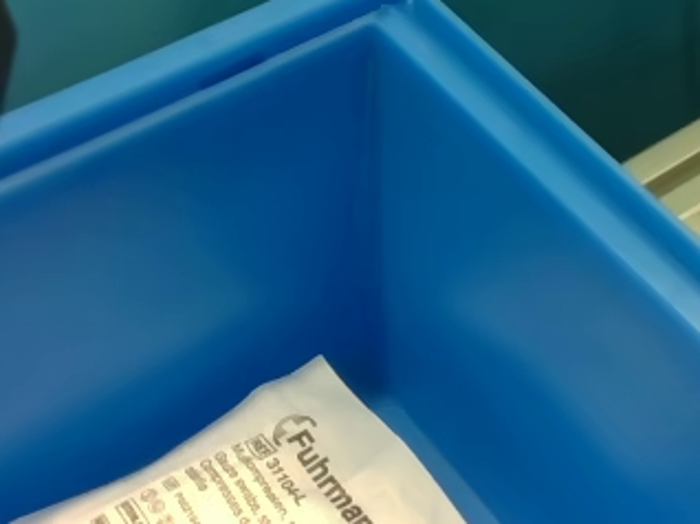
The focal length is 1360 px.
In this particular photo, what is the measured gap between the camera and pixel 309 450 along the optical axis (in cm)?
34.5

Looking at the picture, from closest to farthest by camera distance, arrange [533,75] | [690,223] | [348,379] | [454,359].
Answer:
[454,359], [348,379], [690,223], [533,75]

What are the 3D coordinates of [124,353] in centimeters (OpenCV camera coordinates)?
(-5.0, 2.0, 30.7)

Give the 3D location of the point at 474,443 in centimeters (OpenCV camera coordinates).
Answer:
(3.1, 4.5, 33.7)

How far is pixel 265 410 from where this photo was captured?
34.9 cm

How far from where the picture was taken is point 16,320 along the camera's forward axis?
0.912 ft

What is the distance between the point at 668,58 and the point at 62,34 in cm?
32.1

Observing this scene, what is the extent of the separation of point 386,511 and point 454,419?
1.10 inches

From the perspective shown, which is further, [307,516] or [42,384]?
[307,516]

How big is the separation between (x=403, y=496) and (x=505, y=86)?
0.122 m

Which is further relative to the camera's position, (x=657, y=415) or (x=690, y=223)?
(x=690, y=223)

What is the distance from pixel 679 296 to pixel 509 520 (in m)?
0.119

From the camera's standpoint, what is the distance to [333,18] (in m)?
0.276

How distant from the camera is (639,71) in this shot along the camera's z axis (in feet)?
2.136

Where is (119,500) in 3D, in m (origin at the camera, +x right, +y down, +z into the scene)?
(-0.055, 0.057, 0.332)

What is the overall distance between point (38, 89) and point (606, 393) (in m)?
0.270

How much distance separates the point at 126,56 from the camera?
18.96 inches

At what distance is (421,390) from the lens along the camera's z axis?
351mm

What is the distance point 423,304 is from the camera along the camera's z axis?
12.77 inches

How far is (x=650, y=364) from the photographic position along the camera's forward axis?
9.83 inches

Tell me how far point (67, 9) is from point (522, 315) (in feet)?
0.772

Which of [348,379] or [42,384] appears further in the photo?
[348,379]

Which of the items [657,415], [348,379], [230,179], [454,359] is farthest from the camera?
[348,379]
